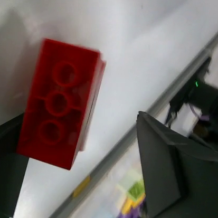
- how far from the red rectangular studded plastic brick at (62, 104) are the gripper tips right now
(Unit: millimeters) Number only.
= 39
